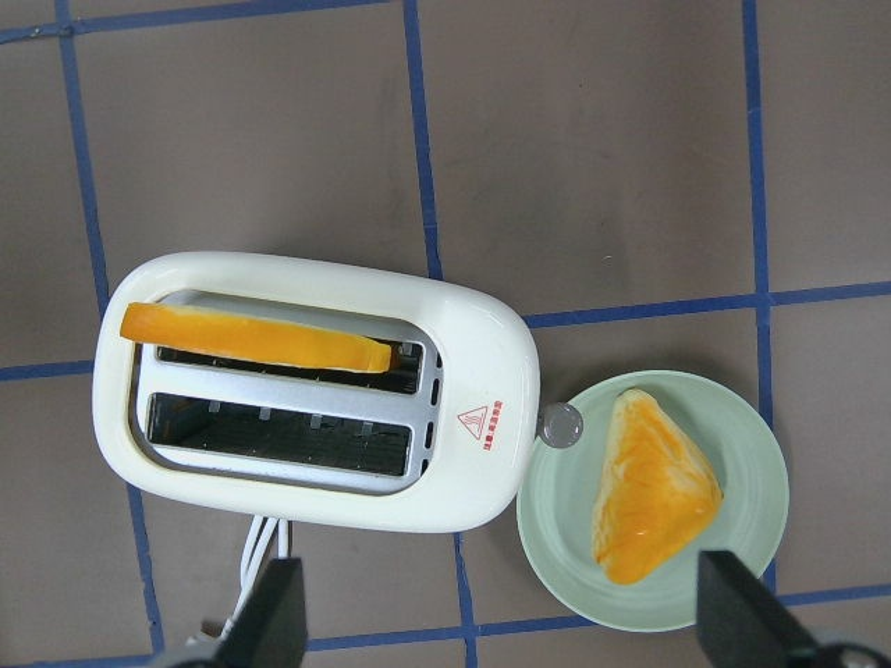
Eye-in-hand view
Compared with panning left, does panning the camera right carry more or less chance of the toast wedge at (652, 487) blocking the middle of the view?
More.

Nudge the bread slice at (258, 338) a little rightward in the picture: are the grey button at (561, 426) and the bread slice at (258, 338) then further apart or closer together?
Closer together.

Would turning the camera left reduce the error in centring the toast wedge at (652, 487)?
No.

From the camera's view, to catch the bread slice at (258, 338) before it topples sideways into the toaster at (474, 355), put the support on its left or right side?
Right.

